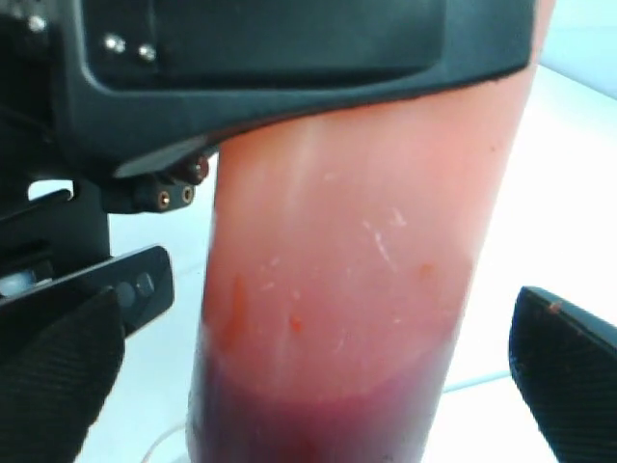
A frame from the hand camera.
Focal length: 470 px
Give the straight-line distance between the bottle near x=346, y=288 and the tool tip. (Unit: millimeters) 34
